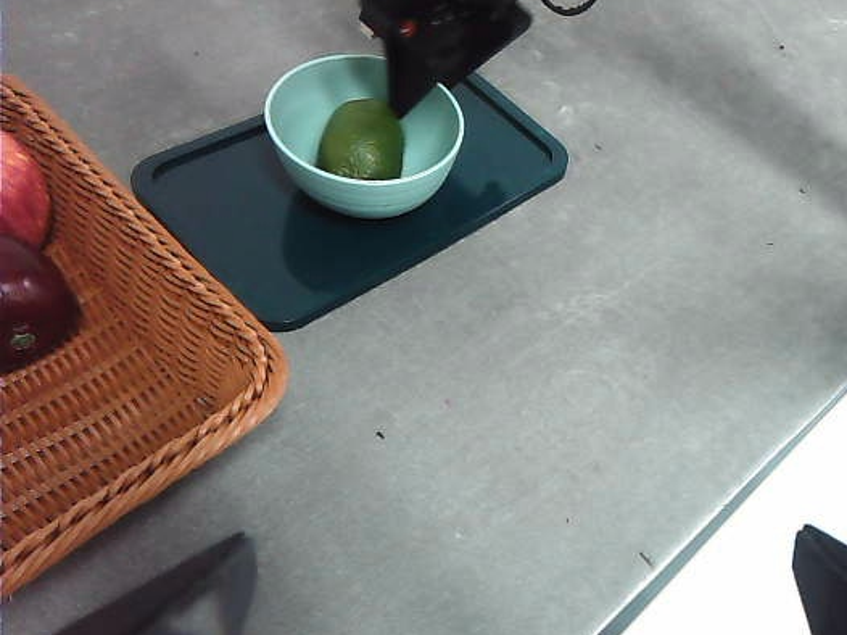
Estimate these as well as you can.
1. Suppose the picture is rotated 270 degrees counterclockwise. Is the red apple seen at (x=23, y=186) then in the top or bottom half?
top
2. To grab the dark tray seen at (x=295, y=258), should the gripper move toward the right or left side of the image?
left
